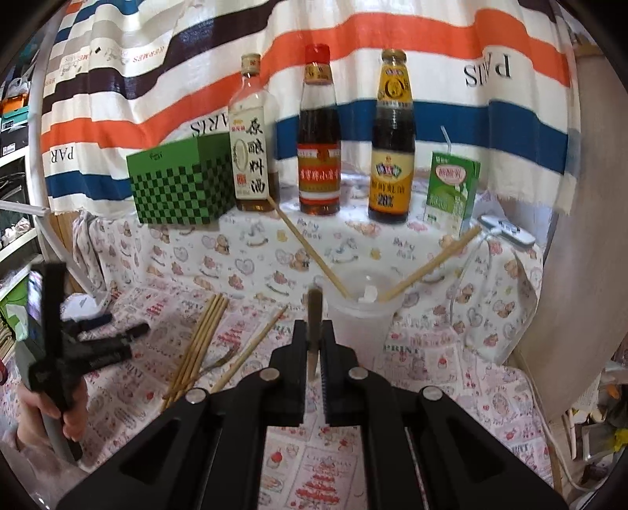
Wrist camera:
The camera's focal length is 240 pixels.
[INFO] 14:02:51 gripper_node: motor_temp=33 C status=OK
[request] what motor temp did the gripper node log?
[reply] 33 C
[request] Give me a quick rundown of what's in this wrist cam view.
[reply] A black two-jaw gripper is in the foreground, holding the end of a stick over a surface covered in pink-and-white printed cloth. Behind it, a raised ledge holds three glass bottles, a green checkered box and a small green drink carton, with wooden sticks in a translucent cup in front and more lying on the cloth. A striped curtain hangs at the back, and a hand holding another gripper-like device shows at the left.
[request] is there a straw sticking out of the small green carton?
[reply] Yes, a straw is sticking up from its top.
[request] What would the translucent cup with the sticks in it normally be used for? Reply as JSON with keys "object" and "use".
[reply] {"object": "translucent cup", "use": "holding drinks"}
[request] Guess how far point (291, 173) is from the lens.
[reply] I'd say 35.4 cm.
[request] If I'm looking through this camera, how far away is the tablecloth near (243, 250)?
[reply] Roughly 36.2 cm.
